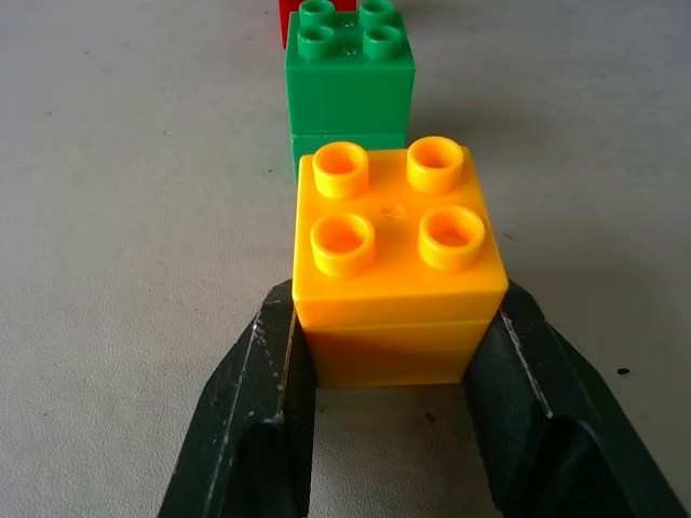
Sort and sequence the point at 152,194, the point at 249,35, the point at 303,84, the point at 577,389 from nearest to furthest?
the point at 577,389, the point at 303,84, the point at 152,194, the point at 249,35

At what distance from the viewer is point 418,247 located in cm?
7.1

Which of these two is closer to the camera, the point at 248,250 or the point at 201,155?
the point at 248,250

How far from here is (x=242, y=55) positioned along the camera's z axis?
0.176 metres

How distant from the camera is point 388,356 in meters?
0.082

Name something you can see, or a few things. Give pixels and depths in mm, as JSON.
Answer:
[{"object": "green cube", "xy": [350, 76], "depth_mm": 102}, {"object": "yellow cube", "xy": [393, 259], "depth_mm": 70}]

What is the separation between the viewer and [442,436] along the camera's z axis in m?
0.079

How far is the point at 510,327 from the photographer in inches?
2.75

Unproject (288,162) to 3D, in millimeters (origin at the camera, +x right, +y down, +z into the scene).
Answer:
(-18, -31, 135)

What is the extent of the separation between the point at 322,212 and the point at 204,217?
56 millimetres

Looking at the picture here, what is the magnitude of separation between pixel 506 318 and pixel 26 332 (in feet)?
0.350

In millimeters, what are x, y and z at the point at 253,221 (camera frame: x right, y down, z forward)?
(-26, -11, 119)

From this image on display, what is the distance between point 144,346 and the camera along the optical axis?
96 mm

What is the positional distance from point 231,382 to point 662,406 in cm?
8.3

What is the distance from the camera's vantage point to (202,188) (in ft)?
0.420

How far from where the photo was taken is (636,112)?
0.152 meters

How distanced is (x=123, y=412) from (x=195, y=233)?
1.94 inches

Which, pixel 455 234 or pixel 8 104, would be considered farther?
pixel 8 104
